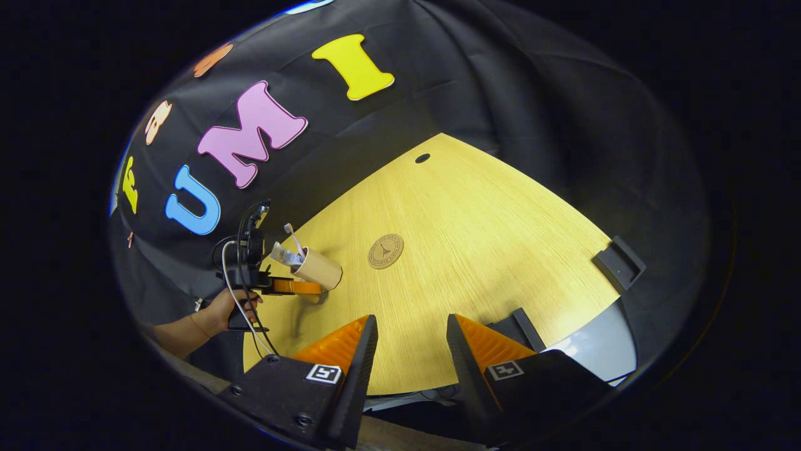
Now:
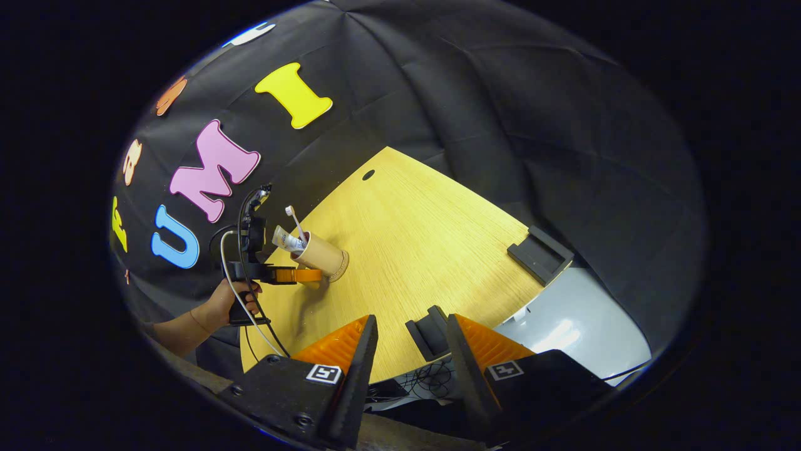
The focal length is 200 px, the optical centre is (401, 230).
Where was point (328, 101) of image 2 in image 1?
[389, 77]
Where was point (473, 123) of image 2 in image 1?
[536, 125]
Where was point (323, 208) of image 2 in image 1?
[368, 187]
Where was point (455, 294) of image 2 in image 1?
[537, 297]
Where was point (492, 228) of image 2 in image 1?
[576, 232]
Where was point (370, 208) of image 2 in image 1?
[429, 193]
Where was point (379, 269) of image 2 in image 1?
[445, 260]
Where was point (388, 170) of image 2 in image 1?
[447, 155]
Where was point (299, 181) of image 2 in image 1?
[344, 155]
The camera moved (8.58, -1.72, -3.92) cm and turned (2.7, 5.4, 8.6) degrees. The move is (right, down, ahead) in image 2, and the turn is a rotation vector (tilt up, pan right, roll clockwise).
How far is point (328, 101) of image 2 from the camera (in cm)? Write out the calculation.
Match in image 1: (389, 77)
Lens distortion: too large to triangulate
Estimated depth ≈ 51.5 cm
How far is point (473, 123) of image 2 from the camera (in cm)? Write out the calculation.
Match in image 1: (536, 125)
Lens distortion: too large to triangulate
Estimated depth ≈ 52.7 cm
